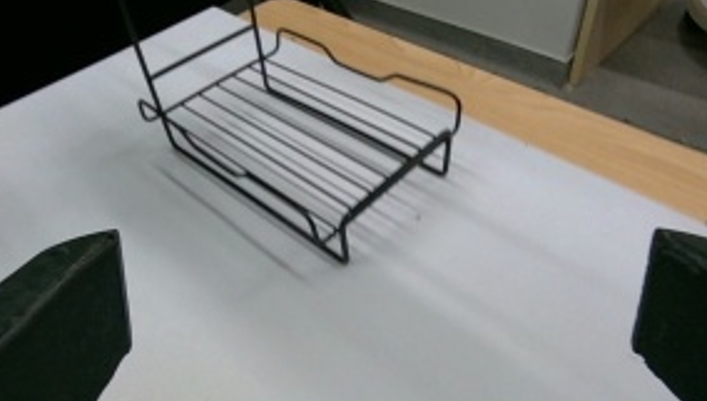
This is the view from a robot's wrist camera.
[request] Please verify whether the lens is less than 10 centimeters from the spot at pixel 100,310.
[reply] Yep
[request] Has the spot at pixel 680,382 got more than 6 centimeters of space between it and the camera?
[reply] Yep
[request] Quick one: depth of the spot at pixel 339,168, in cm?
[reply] About 41.1 centimeters
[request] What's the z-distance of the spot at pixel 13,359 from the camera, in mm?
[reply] About 60 millimeters
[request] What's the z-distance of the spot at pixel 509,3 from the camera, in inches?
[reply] About 59.3 inches
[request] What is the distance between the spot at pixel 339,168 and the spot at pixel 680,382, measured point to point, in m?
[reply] About 0.336 meters
